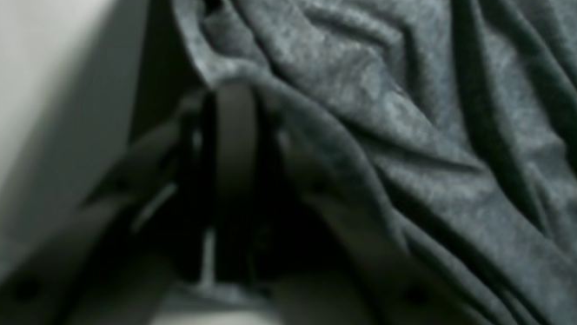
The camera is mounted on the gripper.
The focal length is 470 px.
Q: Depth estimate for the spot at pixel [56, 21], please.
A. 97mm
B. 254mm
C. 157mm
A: C.
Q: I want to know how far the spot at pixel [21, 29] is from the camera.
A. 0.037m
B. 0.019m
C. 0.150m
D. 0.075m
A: C.
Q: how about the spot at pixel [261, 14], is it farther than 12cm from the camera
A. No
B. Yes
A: B.
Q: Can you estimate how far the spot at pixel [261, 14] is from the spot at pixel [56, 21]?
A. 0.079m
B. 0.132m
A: A.
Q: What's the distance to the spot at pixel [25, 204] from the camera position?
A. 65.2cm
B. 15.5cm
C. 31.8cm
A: B.
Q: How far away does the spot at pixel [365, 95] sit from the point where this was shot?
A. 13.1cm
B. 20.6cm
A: B.
